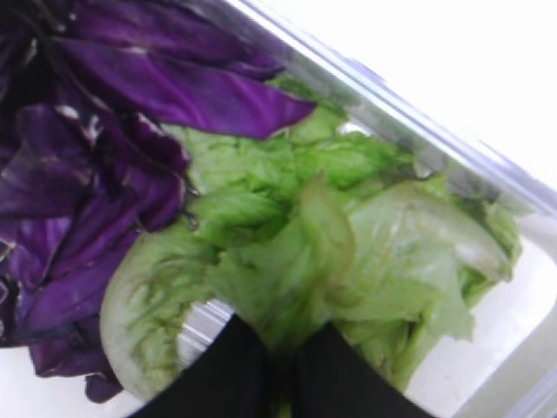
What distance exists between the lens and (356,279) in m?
0.097

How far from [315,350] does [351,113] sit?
0.207 ft

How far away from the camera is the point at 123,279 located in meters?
0.129

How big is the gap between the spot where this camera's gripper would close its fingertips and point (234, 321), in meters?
0.029

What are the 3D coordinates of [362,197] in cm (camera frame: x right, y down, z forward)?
(1.9, 0.0, 10.1)

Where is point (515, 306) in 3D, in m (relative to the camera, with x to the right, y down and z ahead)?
(0.074, 0.035, 0.135)

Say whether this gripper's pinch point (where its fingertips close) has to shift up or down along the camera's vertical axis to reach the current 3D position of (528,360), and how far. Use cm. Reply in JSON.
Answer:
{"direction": "down", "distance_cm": 2.0}

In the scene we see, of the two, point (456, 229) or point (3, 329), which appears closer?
point (456, 229)

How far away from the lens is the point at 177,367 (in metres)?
0.140

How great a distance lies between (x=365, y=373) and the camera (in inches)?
2.92

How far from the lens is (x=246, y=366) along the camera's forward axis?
76 mm

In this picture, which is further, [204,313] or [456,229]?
[204,313]

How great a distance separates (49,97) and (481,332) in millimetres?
142

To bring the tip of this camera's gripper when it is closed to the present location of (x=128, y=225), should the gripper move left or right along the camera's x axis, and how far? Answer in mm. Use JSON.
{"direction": "left", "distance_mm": 45}

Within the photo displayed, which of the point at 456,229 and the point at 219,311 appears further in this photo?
the point at 219,311

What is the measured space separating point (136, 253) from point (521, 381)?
5.17 inches

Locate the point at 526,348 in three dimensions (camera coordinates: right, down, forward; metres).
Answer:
(0.079, 0.049, 0.138)

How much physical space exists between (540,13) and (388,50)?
0.134 feet

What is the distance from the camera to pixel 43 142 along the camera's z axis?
0.345 ft

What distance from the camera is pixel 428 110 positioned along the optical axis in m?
0.122

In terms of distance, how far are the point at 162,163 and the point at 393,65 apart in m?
0.070

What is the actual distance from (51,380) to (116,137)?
0.099 metres

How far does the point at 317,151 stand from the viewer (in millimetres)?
115

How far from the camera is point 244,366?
0.076 meters

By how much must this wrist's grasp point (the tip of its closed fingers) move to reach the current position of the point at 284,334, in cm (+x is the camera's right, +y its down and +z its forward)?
(0.1, -0.3, -2.9)
